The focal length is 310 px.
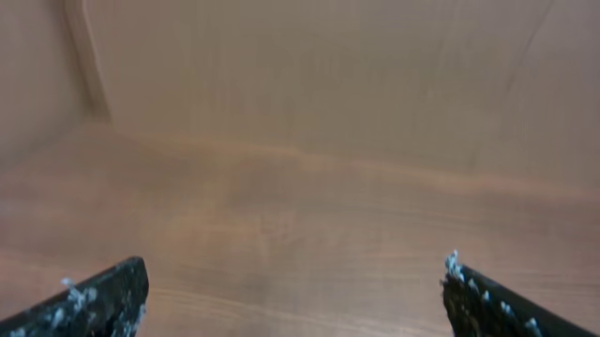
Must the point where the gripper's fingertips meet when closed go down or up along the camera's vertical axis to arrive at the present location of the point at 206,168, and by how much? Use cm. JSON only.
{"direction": "up", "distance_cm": 3.4}

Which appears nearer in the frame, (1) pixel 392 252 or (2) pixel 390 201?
(1) pixel 392 252

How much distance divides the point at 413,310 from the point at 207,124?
21.30 inches

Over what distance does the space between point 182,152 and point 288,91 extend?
25.4 centimetres

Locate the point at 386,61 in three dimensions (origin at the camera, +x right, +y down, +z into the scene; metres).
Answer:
(0.159, -0.199, 0.561)

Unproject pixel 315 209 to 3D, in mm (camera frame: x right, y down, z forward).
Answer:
(25, 68, 520)

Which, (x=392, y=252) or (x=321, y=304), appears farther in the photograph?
(x=392, y=252)

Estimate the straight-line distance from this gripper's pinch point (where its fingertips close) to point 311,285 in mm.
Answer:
324

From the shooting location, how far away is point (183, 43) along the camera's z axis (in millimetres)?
593

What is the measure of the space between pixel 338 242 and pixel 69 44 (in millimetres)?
674

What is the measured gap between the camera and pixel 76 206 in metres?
0.482

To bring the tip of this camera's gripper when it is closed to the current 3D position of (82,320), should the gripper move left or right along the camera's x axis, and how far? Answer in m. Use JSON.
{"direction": "left", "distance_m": 0.048}

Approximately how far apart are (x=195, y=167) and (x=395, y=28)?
0.447m

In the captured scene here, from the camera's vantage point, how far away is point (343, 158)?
2.162 feet

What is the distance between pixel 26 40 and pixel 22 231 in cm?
36.9

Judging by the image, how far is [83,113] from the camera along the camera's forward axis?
708 mm

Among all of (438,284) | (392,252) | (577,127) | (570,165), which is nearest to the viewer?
(438,284)

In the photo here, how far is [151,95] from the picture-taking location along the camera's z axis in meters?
0.663

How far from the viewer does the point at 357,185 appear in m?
0.582

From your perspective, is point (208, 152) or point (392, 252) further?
point (208, 152)

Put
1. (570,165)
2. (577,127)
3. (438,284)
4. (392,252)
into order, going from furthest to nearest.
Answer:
(570,165) > (577,127) > (392,252) > (438,284)

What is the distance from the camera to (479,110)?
588 mm

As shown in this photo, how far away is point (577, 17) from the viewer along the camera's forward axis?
48.6cm

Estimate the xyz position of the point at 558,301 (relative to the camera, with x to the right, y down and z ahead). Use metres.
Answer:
(0.344, 0.178, 0.403)

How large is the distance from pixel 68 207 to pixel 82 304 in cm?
52.2

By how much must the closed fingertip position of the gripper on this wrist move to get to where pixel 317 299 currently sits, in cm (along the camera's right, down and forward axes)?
(2.2, 12.9, 28.5)

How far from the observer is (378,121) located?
62.5cm
